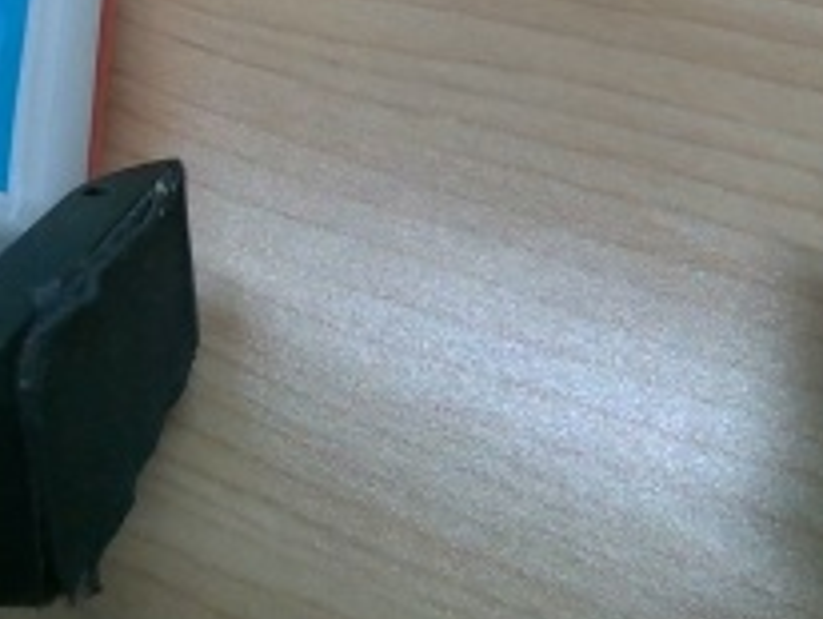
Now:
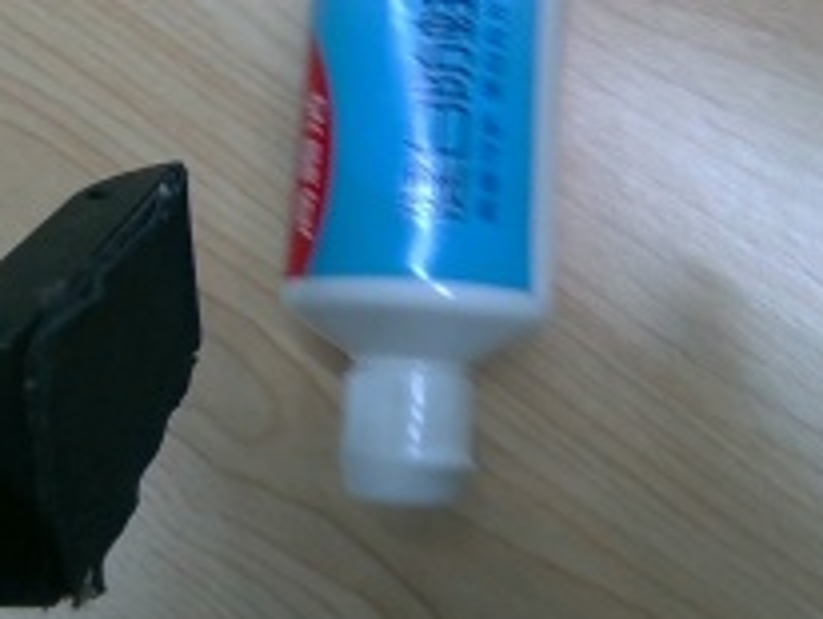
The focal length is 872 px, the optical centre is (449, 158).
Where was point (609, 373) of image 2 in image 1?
[225, 369]
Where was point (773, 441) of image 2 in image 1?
[450, 410]
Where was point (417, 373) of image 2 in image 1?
out of view
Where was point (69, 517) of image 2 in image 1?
on the gripper
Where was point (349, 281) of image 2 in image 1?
out of view
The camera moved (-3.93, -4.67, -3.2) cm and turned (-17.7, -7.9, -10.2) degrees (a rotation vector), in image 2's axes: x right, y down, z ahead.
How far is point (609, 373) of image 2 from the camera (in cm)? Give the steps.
In image 1: (225, 369)
Lens distortion: small
Corrected for the turn = (225, 369) rotated by (17.7, 7.9, 10.2) degrees = (344, 64)
Shift in y = 64 − 373 = -309 px
Pixels from centre = 64 − 158 = -94 px
Depth = (focal length × move down − pixels from centre × move ahead) ÷ shift = (872 × (-4.67) − (-94) × (-3.2)) ÷ (-309) = (-4072.24 − 300.8) ÷ (-309) = -4373.04 ÷ (-309) = 14.2 cm
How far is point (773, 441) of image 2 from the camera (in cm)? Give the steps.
In image 1: (450, 410)
Lens distortion: small
Corrected for the turn = (450, 410) rotated by (17.7, 7.9, 10.2) degrees = (549, 143)
Shift in y = 143 − 441 = -298 px
Pixels from centre = 143 − 158 = -15 px
Depth = (focal length × move down − pixels from centre × move ahead) ÷ shift = (872 × (-4.67) − (-15) × (-3.2)) ÷ (-298) = (-4072.24 − 48) ÷ (-298) = -4120.24 ÷ (-298) = 13.8 cm
